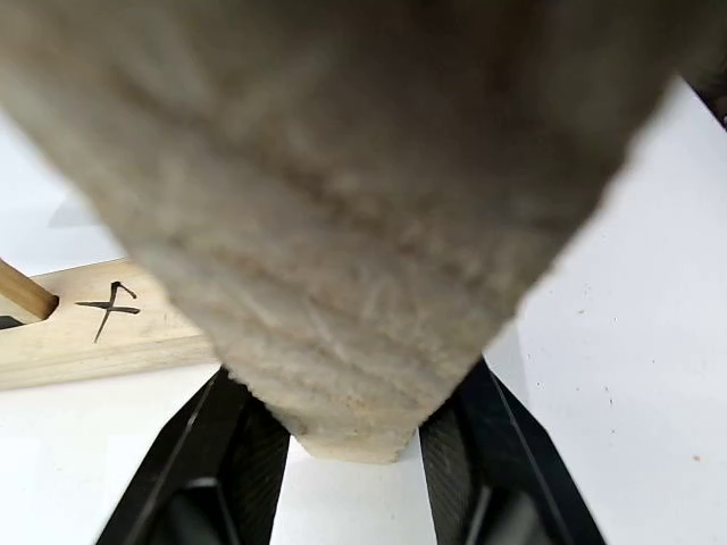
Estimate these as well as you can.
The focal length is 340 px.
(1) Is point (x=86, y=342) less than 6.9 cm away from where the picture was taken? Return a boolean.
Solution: false
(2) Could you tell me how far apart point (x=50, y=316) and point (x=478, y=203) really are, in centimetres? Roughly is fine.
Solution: 17 cm
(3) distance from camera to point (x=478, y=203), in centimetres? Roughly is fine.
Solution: 4 cm
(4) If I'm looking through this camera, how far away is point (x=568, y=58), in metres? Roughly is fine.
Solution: 0.03 m
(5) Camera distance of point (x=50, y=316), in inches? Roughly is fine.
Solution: 5 in
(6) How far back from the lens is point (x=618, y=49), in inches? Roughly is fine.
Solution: 1 in
